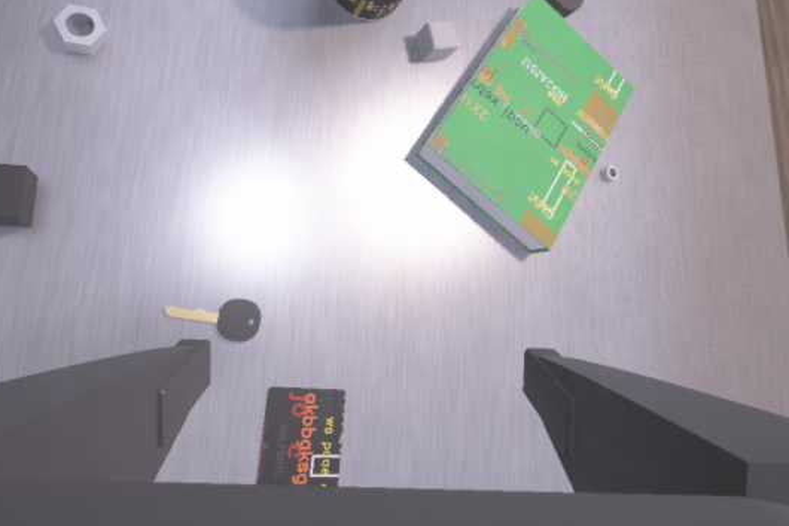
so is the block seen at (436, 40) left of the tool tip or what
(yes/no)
No
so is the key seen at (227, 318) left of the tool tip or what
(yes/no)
Yes
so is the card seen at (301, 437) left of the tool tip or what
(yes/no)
Yes
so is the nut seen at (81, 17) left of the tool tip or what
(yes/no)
Yes
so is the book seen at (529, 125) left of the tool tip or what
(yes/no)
No
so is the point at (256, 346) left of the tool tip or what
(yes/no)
Yes
